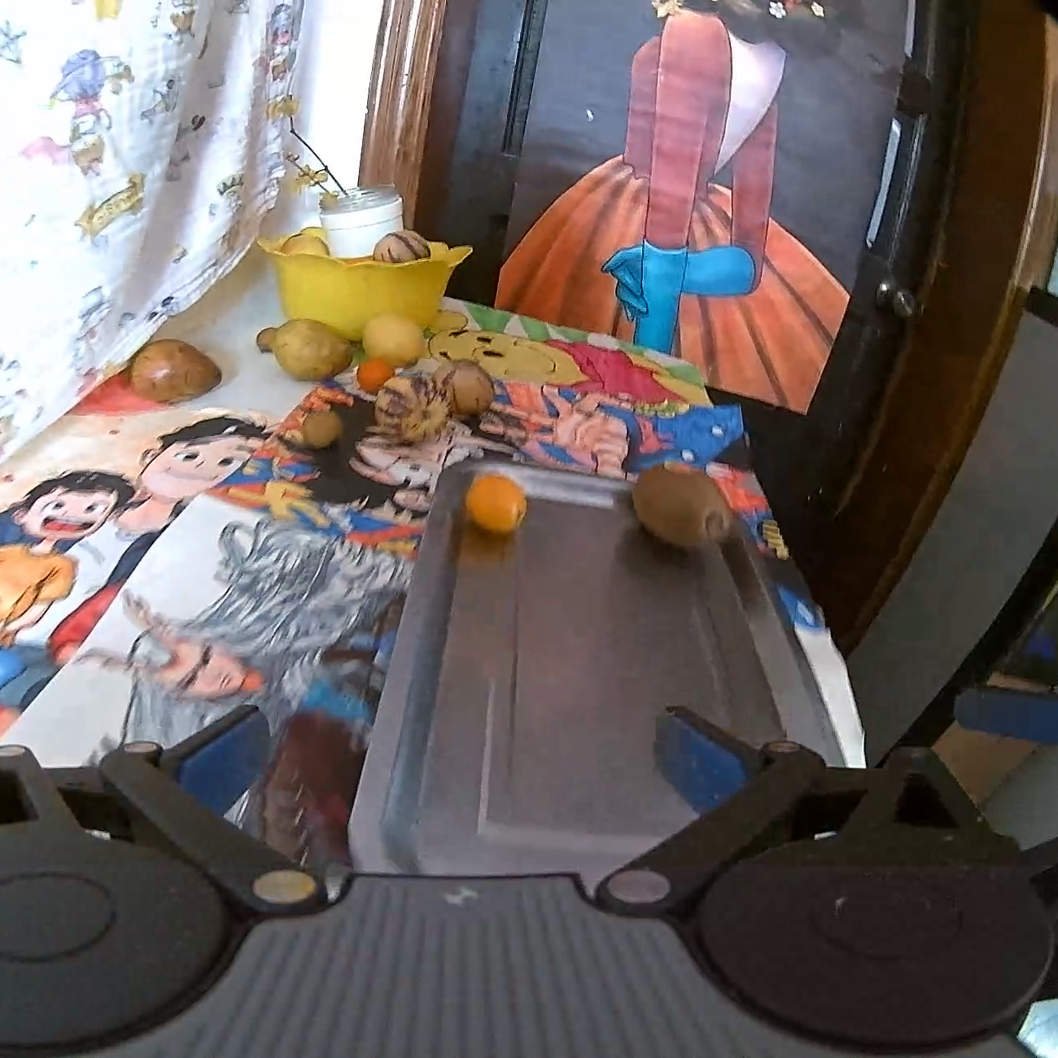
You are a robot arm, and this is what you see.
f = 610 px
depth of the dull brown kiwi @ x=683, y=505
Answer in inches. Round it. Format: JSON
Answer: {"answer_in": 13}
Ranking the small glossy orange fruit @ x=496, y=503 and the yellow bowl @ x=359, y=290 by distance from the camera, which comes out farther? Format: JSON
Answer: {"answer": "yellow bowl"}
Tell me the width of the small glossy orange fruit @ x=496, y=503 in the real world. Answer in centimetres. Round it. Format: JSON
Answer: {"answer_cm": 3}
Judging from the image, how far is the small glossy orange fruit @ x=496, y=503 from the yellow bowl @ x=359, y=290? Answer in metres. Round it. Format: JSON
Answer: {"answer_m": 0.30}
